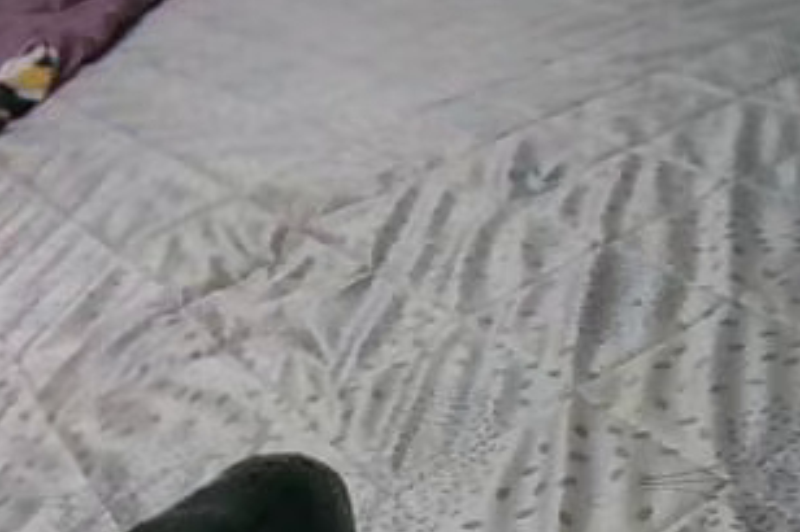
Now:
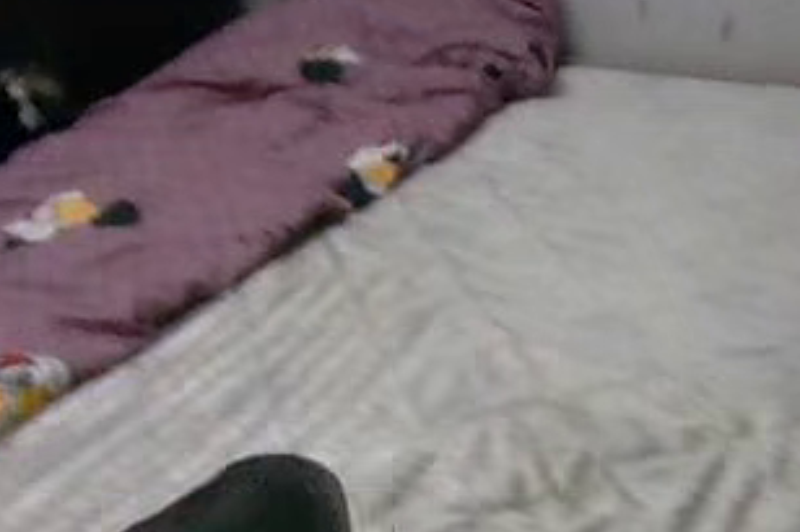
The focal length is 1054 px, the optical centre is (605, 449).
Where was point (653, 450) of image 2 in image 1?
[349, 199]
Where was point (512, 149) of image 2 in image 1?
[172, 29]
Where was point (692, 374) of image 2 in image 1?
[381, 137]
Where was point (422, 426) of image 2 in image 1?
[110, 251]
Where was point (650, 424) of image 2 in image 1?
[345, 179]
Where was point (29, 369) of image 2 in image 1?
out of view
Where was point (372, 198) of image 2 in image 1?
[31, 104]
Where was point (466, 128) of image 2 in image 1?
[119, 24]
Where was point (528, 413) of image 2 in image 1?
[220, 211]
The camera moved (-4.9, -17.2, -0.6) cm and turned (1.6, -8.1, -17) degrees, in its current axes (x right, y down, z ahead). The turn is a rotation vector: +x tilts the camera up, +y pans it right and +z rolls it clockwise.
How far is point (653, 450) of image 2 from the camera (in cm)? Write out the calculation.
In image 1: (349, 199)
Lens distortion: small
Corrected for the turn = (349, 199) rotated by (-1.6, 8.1, 17) degrees = (579, 193)
Shift in y = 193 - 450 = -257 px
Pixels from centre = 193 - 449 = -256 px
Depth = (focal length * move down - pixels from centre * move ahead) / shift = (1054 * (-17.2) - (-256) * (-0.6)) / (-257) = (-18128.8 - 153.6) / (-257) = -18282.4 / (-257) = 71.1 cm
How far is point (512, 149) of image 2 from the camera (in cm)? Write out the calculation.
In image 1: (172, 29)
Lens distortion: small
Corrected for the turn = (172, 29) rotated by (-1.6, 8.1, 17) degrees = (467, -4)
Shift in y = -4 - 149 = -153 px
Pixels from centre = -4 - 449 = -453 px
Depth = (focal length * move down - pixels from centre * move ahead) / shift = (1054 * (-17.2) - (-453) * (-0.6)) / (-153) = (-18128.8 - 271.8) / (-153) = -18400.6 / (-153) = 120.3 cm
